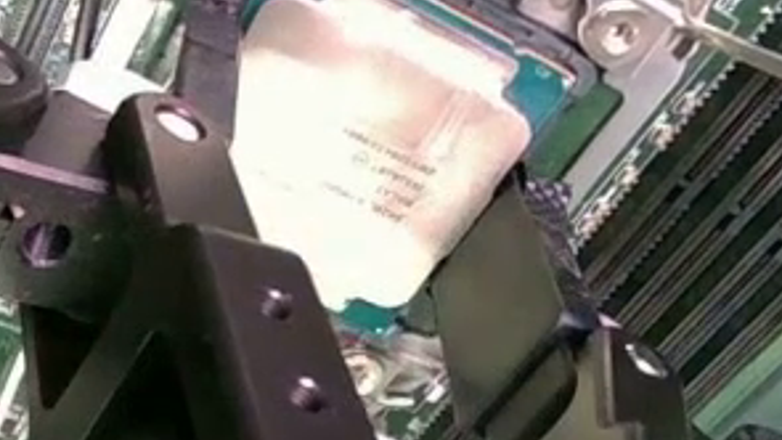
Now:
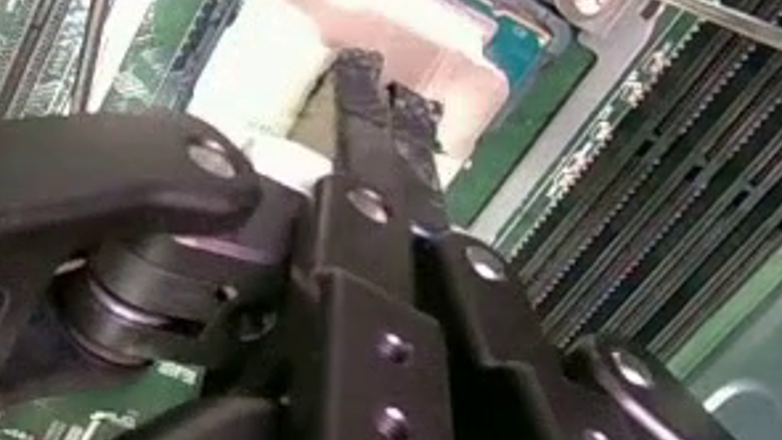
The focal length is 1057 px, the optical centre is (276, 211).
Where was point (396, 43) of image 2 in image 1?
[408, 84]
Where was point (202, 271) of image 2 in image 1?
moved
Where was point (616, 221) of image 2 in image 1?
[641, 270]
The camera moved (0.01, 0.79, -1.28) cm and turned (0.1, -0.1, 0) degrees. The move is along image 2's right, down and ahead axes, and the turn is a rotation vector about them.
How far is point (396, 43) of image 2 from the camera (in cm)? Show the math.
Same point in image 1: (408, 84)
Lens distortion: small
With the camera's turn undone = (408, 84) rotated by (-0.1, 0.1, 0) degrees = (410, 86)
Parallax in y = 86 − 43 = 43 px
Pixels from centre = 86 − 211 = -125 px
Depth = (focal length × move down − pixels from centre × move ahead) ÷ parallax = (1057 × 0.79 − (-125) × (-1.28)) ÷ 43 = (835.03 − 160) ÷ 43 = 675.03 ÷ 43 = 15.7 cm
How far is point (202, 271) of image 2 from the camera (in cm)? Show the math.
Same point in image 1: it moved, so can't triangulate
Depth by eye ≈ 10.9 cm
